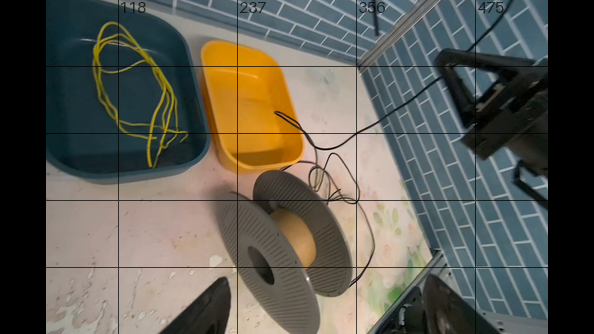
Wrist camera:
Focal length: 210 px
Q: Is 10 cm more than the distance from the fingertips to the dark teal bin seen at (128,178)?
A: No
